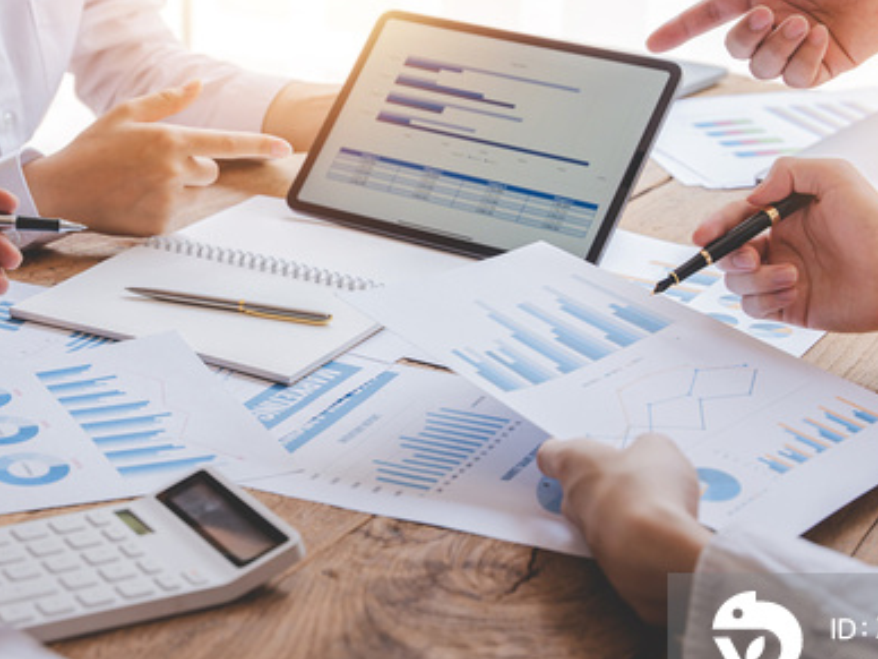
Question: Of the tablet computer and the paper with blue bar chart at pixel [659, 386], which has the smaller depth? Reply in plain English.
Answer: In the comparison between the tablet computer and the paper with blue bar chart at pixel [659, 386], the closer to the camera is the paper with blue bar chart.

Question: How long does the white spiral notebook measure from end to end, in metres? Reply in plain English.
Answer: A ruler laid along the white spiral notebook would read about 0.234 m.

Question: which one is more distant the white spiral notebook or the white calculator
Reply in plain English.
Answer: When the white spiral notebook and the white calculator are compared by camera distance, the farther is the white spiral notebook.

